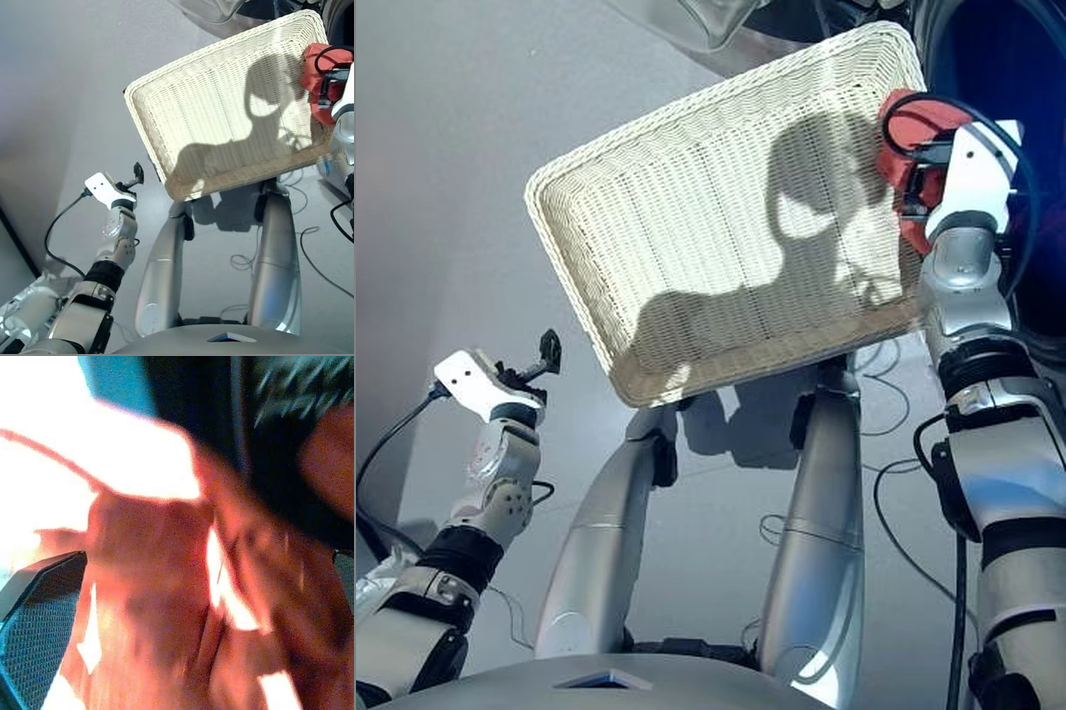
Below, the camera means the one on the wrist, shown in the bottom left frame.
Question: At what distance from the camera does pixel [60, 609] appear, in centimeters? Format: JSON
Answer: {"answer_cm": 9.3}

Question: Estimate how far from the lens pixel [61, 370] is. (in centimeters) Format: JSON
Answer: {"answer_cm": 13.8}

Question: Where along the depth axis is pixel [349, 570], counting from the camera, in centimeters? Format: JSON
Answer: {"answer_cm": 9.3}

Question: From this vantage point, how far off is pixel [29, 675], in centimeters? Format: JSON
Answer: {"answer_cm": 7.5}

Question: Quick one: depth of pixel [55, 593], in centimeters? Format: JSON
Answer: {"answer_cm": 9.1}

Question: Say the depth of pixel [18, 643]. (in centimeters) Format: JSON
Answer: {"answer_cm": 7.2}

